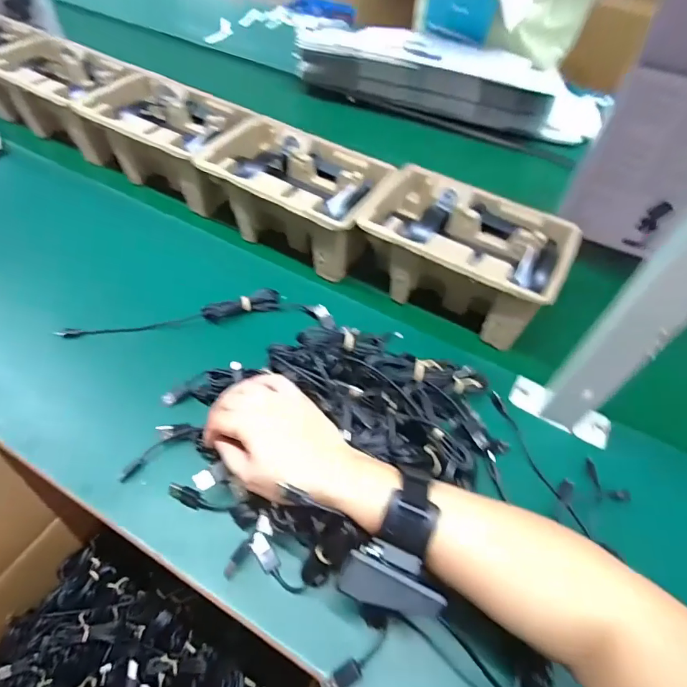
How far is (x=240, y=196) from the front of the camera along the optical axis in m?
0.592

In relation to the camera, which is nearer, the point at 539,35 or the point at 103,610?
the point at 103,610

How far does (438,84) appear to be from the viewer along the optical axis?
0.848m

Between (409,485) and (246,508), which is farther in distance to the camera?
(246,508)

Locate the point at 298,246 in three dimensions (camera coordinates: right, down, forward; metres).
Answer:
(-0.062, -0.133, 0.609)

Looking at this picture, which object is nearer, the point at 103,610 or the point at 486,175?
the point at 103,610

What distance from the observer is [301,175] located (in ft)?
1.994

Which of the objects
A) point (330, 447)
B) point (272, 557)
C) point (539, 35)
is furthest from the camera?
point (539, 35)

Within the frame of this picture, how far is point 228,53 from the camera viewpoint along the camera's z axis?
110.5cm

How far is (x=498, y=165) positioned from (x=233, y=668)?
1147 millimetres

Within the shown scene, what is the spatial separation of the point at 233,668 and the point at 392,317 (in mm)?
557

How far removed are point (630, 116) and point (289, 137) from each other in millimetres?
444

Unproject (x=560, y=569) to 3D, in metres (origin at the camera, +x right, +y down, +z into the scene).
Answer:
(0.132, 0.138, 0.269)

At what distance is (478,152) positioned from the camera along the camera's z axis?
43.83 inches

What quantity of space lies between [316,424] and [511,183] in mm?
955

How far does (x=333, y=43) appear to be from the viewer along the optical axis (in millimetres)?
876

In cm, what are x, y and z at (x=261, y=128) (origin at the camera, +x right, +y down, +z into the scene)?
(-11.4, -29.8, 61.4)

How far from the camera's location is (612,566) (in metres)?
0.268

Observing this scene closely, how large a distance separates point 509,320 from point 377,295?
0.572 ft

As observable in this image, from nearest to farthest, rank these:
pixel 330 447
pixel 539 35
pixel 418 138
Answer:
pixel 330 447
pixel 539 35
pixel 418 138

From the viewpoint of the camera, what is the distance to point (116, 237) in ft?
2.163

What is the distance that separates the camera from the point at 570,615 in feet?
0.821

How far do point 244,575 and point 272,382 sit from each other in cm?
16.6
